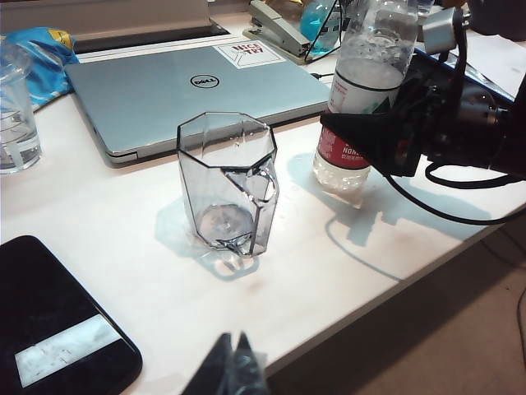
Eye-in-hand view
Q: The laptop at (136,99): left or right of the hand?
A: left
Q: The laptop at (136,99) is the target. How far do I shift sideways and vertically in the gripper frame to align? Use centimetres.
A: left by 16.4 and down by 4.0
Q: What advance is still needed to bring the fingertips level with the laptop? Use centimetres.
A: 40.9
